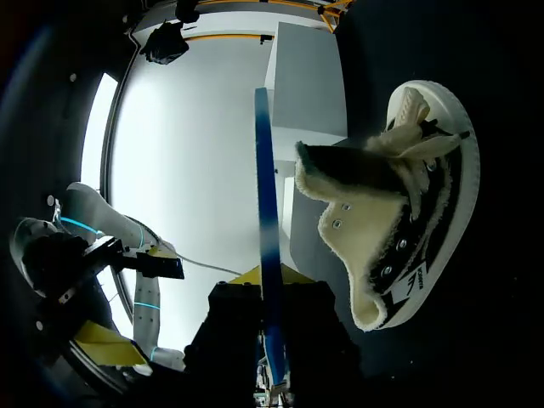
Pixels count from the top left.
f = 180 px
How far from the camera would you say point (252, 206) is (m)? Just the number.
1.6
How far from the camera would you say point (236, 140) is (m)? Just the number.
1.5
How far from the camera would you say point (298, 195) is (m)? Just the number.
0.6
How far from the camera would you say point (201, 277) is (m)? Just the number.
1.6
